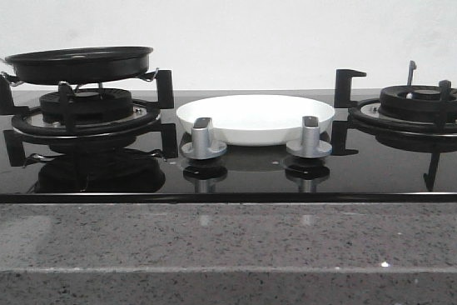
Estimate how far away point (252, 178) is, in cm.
85.9
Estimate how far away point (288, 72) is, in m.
0.772
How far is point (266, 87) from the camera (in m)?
0.783
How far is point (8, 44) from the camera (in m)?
0.769
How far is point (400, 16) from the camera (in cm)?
73.8
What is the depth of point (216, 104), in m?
0.548
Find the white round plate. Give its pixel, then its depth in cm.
(230, 113), 55.8 cm
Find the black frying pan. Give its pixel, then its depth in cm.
(96, 65), 43.2 cm
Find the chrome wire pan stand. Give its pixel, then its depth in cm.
(12, 79), 50.3 cm
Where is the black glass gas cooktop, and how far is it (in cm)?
(204, 171), 36.0 cm
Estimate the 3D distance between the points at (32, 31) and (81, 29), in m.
0.092
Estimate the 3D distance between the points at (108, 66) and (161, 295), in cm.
29.7
